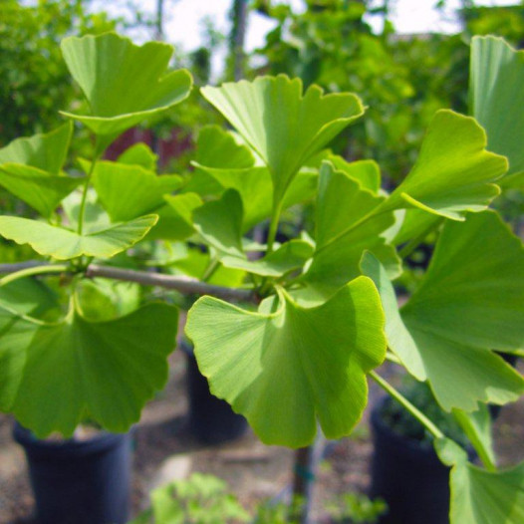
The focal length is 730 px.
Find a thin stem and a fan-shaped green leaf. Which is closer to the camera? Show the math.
Thin stem: at (169, 282), depth ≈ 29.5 cm
Fan-shaped green leaf: at (292, 361), depth ≈ 23.9 cm
Compare the depths: 23.9 < 29.5
Closer: fan-shaped green leaf
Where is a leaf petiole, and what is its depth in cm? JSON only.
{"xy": [87, 187], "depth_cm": 28.8}
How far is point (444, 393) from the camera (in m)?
0.246
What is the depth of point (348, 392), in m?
0.230
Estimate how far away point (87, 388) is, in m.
0.271
